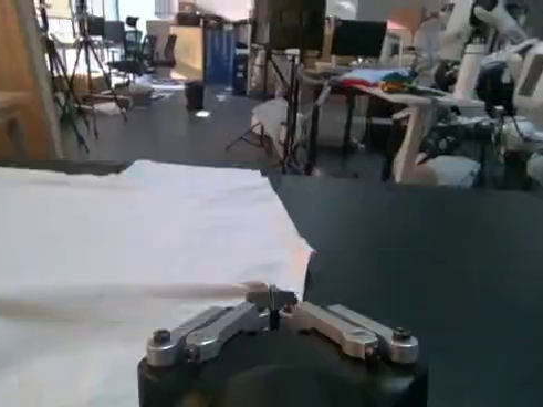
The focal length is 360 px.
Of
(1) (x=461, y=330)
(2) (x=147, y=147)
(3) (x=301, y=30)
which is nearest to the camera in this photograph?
(1) (x=461, y=330)

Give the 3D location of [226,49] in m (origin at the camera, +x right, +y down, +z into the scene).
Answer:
(-0.725, -2.428, 5.664)

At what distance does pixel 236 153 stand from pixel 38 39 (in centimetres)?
246.9

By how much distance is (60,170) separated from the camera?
51.1 centimetres

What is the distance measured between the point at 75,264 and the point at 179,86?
597.0cm

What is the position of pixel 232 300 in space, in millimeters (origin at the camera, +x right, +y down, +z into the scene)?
(-31, 76, 281)

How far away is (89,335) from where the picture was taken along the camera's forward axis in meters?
0.23

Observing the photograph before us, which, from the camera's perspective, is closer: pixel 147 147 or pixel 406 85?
pixel 406 85

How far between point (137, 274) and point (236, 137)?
370.6 cm

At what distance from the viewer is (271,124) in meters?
3.36

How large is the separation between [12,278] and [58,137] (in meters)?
0.94

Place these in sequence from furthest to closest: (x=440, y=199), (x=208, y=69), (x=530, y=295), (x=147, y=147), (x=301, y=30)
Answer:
(x=208, y=69) → (x=147, y=147) → (x=301, y=30) → (x=440, y=199) → (x=530, y=295)

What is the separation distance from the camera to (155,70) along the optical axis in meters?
5.56

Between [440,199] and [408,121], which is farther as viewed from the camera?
[408,121]

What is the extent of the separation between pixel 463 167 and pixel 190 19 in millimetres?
4618

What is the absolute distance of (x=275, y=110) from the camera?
3.37 meters

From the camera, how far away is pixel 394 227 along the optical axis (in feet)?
1.36

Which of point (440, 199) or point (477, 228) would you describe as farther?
point (440, 199)

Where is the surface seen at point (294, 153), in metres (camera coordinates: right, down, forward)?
(0.158, -0.353, 2.557)

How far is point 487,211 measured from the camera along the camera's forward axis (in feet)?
1.55

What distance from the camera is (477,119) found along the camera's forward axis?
1.43m

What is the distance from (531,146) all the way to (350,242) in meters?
1.29

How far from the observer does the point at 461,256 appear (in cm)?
36.5
